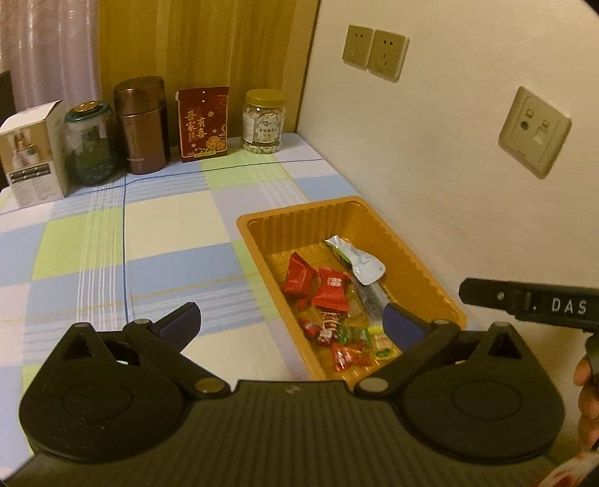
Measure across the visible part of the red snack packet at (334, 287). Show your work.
Actual size ≈ 5.3 cm
Edges: (329, 309), (338, 271)
Apparent size = √((338 − 329)² + (309 − 271)²) = 39 px
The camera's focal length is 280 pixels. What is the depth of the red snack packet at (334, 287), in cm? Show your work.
Depth = focal length × actual size ÷ apparent size = 280 × 5.3 ÷ 39 = 38.1 cm
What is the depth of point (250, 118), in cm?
58.8
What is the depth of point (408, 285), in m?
0.371
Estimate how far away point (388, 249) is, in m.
0.400
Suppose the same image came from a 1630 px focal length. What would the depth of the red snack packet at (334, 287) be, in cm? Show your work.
Depth = focal length × actual size ÷ apparent size = 1630 × 5.3 ÷ 39 = 221.5 cm
